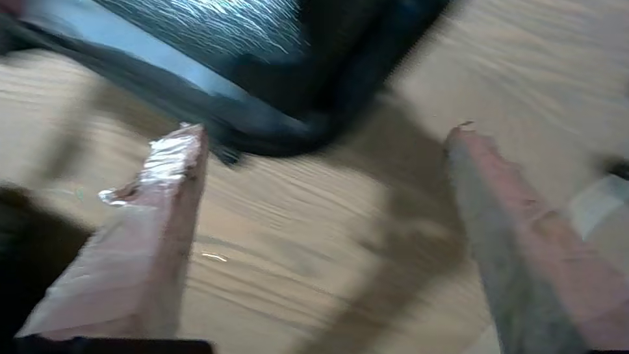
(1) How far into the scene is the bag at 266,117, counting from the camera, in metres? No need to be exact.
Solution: About 0.26 metres
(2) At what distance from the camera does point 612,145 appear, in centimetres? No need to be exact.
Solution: About 48 centimetres
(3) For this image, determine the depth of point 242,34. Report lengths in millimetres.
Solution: About 230 millimetres
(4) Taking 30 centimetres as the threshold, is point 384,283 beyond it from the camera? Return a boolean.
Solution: True
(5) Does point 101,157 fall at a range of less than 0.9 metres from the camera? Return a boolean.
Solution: True
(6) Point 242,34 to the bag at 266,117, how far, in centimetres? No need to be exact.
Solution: About 5 centimetres
